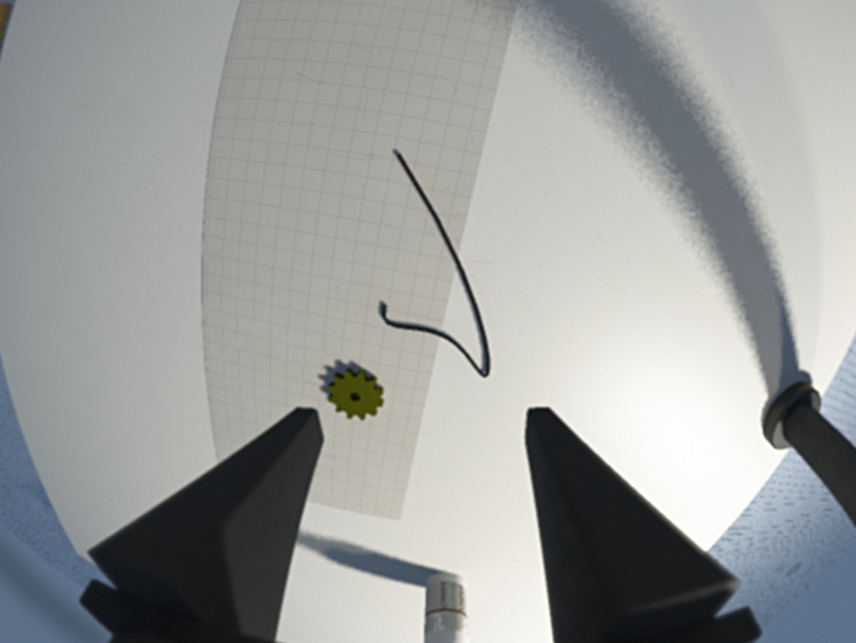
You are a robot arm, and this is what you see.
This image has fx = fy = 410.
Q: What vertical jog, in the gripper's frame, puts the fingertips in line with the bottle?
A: down by 410 millimetres
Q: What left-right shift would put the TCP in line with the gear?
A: left by 73 millimetres
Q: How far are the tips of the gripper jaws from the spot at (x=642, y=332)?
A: approx. 288 millimetres
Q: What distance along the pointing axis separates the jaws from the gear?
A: approx. 207 millimetres
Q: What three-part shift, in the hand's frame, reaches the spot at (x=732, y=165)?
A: right by 245 millimetres; up by 82 millimetres; forward by 221 millimetres
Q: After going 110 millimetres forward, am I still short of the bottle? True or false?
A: true
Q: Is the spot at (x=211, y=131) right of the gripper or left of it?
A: left
